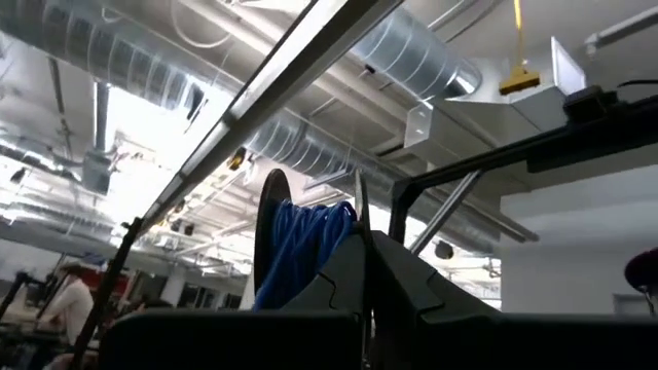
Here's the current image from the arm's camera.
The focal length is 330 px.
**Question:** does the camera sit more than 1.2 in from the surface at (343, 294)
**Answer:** yes

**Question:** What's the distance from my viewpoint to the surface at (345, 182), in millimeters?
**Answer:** 3089 mm

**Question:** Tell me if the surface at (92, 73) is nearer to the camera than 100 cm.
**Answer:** no

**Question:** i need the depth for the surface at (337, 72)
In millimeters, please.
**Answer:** 2242 mm

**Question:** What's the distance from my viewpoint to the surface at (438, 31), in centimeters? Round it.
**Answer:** 195 cm

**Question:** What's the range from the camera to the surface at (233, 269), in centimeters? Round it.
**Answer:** 560 cm

